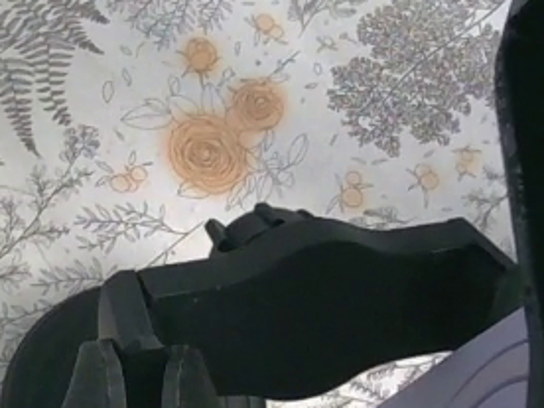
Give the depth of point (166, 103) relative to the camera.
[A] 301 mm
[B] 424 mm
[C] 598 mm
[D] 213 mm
B

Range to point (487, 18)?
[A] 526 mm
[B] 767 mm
A

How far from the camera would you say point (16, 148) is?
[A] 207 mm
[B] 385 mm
B

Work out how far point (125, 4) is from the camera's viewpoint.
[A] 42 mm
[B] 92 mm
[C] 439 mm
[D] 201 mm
C

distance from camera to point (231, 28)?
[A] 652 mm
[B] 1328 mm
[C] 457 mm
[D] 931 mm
C

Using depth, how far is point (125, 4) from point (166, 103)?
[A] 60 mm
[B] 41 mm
A

